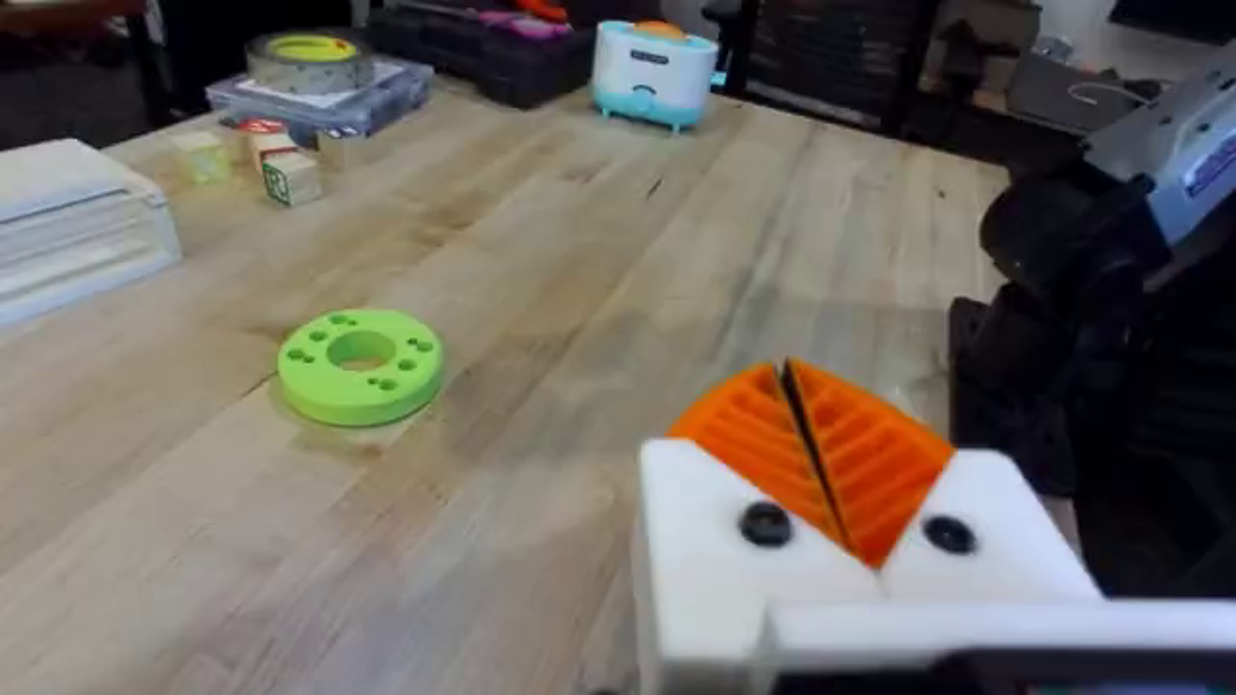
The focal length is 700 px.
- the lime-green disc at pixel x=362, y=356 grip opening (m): 0.085
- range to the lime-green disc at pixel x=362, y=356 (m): 0.417
